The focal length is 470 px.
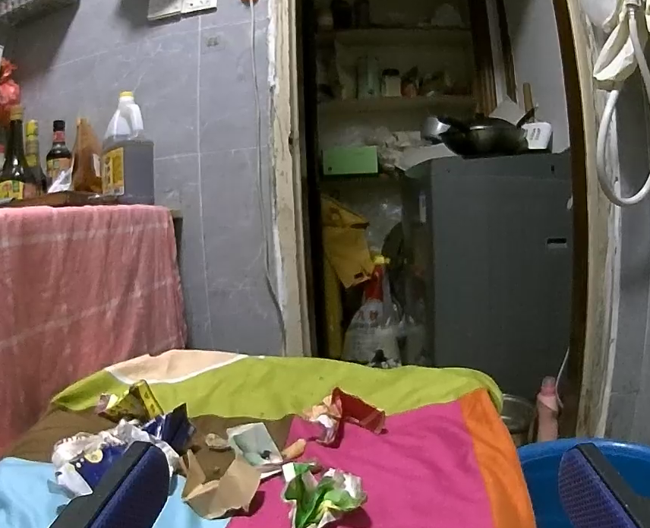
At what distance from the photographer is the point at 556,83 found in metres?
1.42

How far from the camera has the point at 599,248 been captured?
0.93m

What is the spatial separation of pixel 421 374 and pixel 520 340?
95.5cm

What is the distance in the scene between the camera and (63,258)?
53.6 centimetres

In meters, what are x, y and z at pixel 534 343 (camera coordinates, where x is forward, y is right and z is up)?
(1.306, 0.637, -0.235)

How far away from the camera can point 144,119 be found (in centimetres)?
96.4

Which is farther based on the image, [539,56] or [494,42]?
[494,42]

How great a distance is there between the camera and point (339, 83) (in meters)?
2.15

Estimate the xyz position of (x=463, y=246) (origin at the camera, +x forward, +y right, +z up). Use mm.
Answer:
(1294, 393, 54)

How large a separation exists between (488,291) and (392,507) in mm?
1110

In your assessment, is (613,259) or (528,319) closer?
(613,259)

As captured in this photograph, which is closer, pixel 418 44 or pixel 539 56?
pixel 539 56

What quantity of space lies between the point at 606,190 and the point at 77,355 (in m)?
0.96

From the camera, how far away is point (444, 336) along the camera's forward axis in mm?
1322

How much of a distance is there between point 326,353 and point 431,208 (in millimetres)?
751

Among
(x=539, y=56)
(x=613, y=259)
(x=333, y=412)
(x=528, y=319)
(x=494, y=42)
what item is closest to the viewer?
(x=333, y=412)

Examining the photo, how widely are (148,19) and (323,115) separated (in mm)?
1290

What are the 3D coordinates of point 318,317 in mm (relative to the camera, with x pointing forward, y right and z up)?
(1697, -24, -193)

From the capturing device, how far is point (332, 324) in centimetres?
189.4

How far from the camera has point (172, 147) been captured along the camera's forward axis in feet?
3.17

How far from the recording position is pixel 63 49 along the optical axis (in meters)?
0.96

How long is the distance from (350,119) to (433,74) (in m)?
0.48

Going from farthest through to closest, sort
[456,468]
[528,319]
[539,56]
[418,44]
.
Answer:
[418,44] → [539,56] → [528,319] → [456,468]
